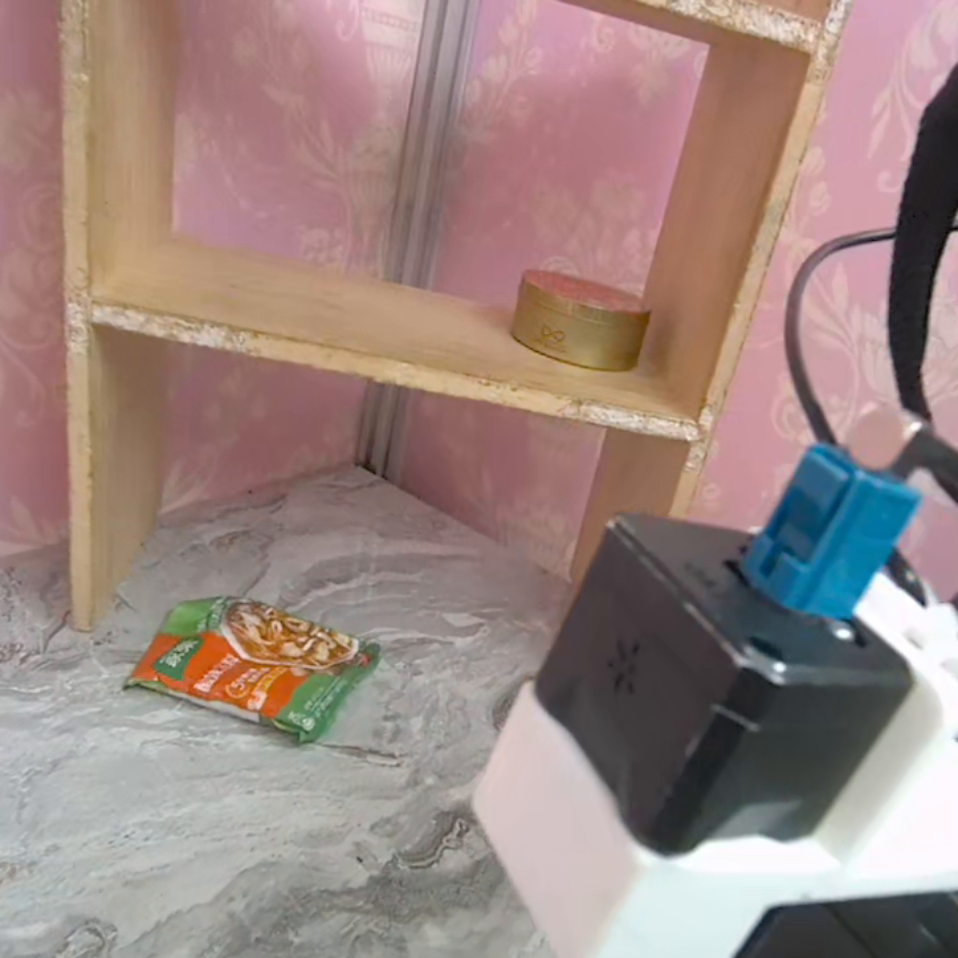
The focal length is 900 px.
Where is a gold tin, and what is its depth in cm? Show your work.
Pixel: (577, 321)
Edges: (517, 305), (643, 339)
Size in the image = √((643 − 517)² + (339 − 305)²) = 131 px
Physical size ≈ 9.3 cm
Depth = focal length × physical size / size in the image = 900 × 9.3 / 131 = 63.9 cm
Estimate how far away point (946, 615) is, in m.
0.12
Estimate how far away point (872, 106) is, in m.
0.66
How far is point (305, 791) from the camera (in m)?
0.53
